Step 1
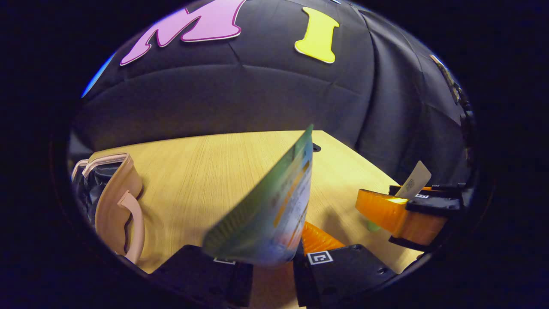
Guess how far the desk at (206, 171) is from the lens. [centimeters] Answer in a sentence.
That's 25.1 cm.
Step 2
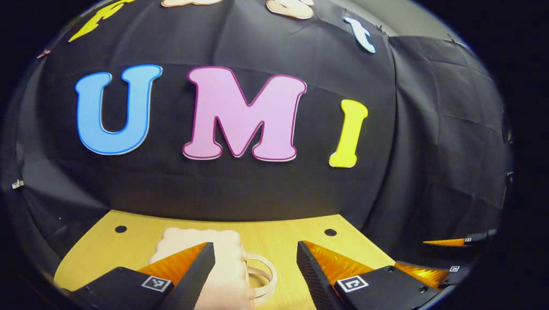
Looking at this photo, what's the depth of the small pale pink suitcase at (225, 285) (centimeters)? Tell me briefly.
Roughly 20.5 cm.
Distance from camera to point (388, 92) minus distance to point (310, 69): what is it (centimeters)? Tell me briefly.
Looks like 16.4 cm.
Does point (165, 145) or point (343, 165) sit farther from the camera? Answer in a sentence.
Point (343, 165) is the farther one.
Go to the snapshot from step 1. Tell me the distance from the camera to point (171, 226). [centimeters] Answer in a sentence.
It's roughly 13.1 cm from the lens.
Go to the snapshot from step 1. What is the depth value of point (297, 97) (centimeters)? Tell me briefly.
38.0 cm from the camera.
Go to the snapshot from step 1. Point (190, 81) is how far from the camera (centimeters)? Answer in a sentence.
The depth is 24.9 cm.
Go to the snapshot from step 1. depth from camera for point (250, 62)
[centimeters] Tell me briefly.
Maybe 26.7 cm.
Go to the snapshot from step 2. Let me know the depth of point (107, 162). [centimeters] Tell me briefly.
Estimated at 36.6 cm.
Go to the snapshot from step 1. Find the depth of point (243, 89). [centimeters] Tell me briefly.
Depth: 31.8 cm.
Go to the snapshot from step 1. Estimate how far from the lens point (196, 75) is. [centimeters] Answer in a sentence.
It's roughly 24.4 cm from the lens.
